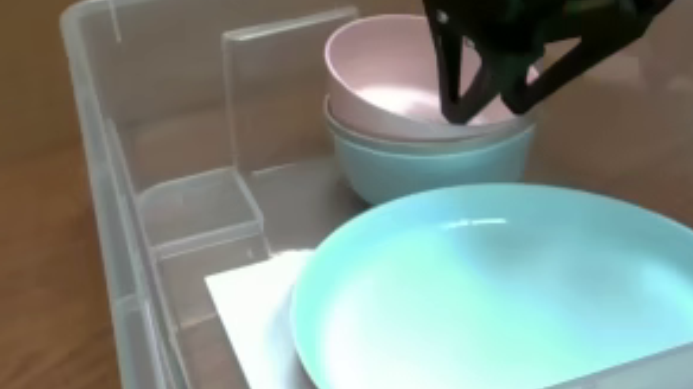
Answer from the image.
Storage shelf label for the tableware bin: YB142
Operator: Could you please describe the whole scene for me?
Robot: A clear plastic bin sits on a brown surface, holding a large light blue plate and a stack of bowls with a pale pink one on top. A flat white piece lies partly under the plate. The black gripper reaches in from the top of the view, over the bowls.
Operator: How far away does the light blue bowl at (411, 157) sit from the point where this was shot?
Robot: 388mm.
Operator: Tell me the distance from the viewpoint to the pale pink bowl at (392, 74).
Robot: 464mm.
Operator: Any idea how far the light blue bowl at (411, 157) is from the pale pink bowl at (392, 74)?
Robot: 93mm.
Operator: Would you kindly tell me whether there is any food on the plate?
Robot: No, it is empty.
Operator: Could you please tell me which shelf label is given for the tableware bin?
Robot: YB142
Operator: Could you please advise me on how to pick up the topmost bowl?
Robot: Grip its rim gently and lift straight up.
